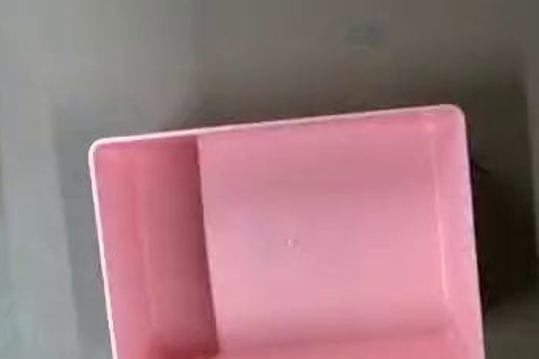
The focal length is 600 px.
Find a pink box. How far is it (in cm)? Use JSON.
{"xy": [289, 258], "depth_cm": 60.6}
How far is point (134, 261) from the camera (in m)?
0.568
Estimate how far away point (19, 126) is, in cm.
60.6
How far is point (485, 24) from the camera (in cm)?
59.4
